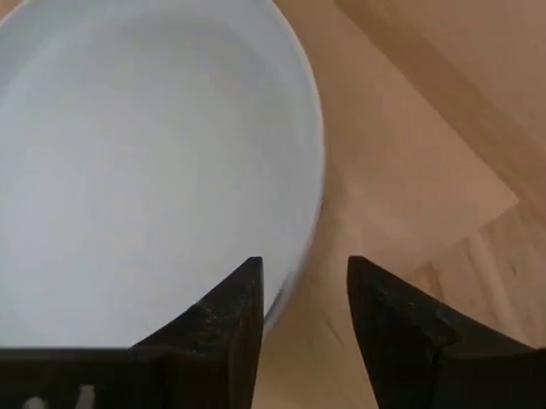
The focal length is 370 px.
Any idea how far the spot at pixel (15, 198) is from the spot at pixel (116, 268)?
A. 6.5 centimetres
B. 13.0 centimetres
C. 3.2 centimetres
A. 6.5 centimetres
What is the distance between the camera and the spot at pixel (116, 268)?
A. 6.9 centimetres
B. 14.3 centimetres
B. 14.3 centimetres
Given the spot at pixel (369, 319) and the spot at pixel (313, 291), return the one closer to the camera.
A. the spot at pixel (313, 291)
B. the spot at pixel (369, 319)
B. the spot at pixel (369, 319)
Of the spot at pixel (487, 316) and the spot at pixel (166, 52), which lies nearer to the camera?
A. the spot at pixel (487, 316)
B. the spot at pixel (166, 52)
A. the spot at pixel (487, 316)
How far off is the spot at pixel (15, 198) from whoever took this picture?
A. 7.9 centimetres
B. 3.8 centimetres
C. 34.1 centimetres
D. 16.4 centimetres
D. 16.4 centimetres
